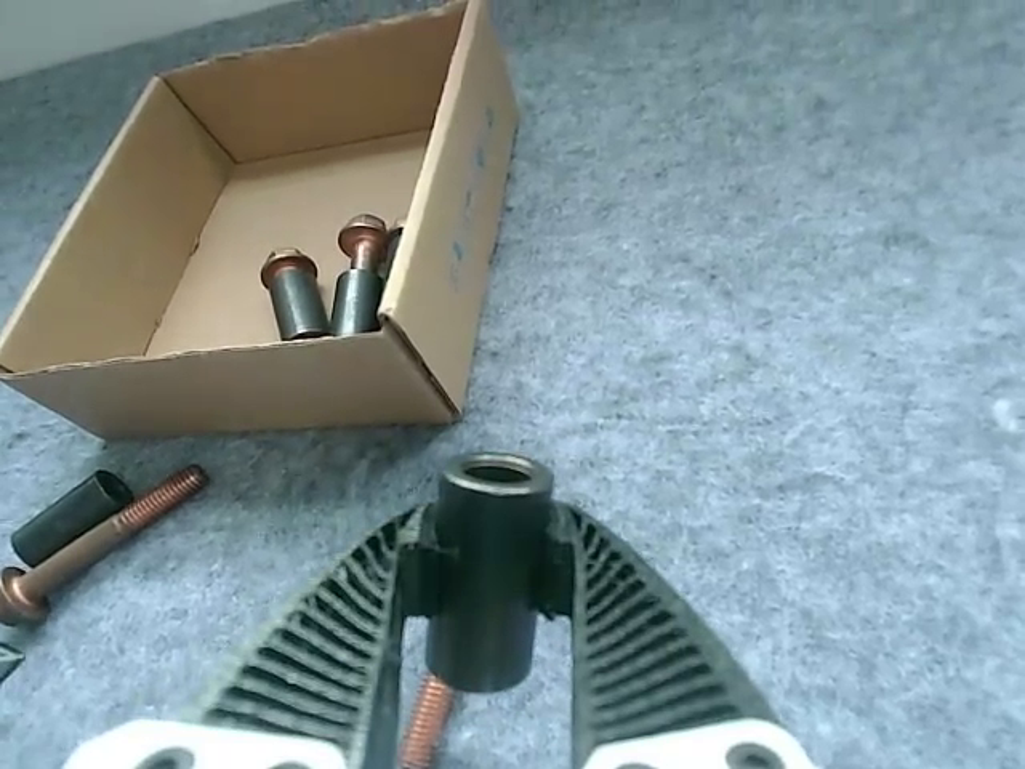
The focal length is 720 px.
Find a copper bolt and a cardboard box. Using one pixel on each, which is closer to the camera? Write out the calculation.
Copper bolt: at (23, 588), depth ≈ 23.0 cm
Cardboard box: at (140, 332), depth ≈ 29.1 cm
Depths: 23.0 < 29.1
Closer: copper bolt
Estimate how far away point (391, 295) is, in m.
0.191
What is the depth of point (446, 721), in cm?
18.0
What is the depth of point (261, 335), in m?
0.278
